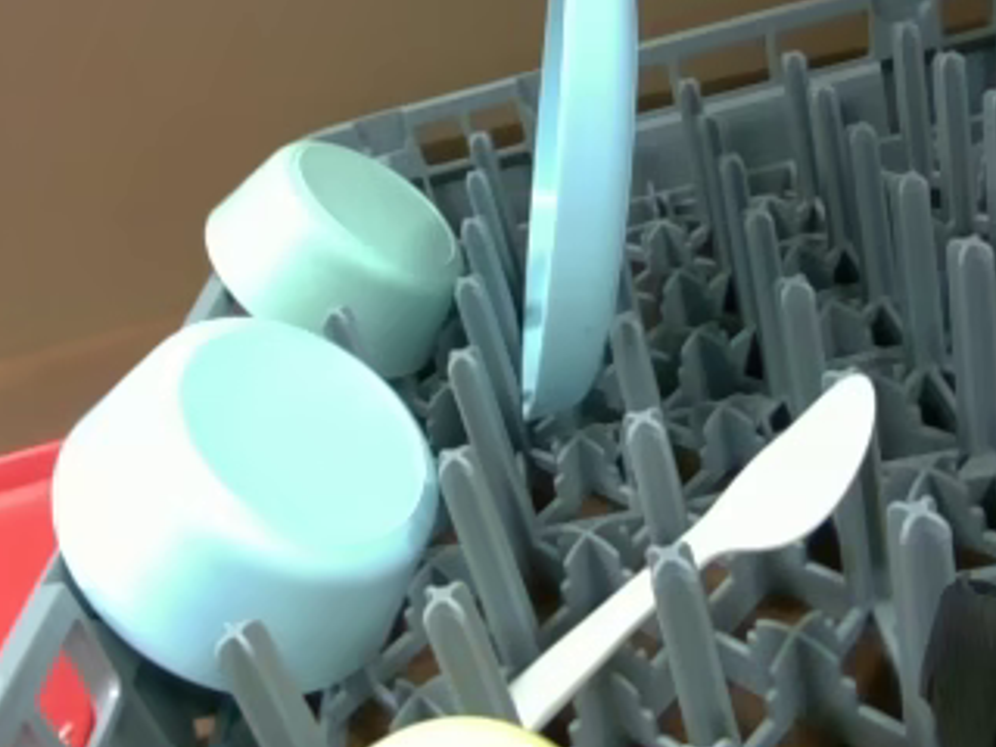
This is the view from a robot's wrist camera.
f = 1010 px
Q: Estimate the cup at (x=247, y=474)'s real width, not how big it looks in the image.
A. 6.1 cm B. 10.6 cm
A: B
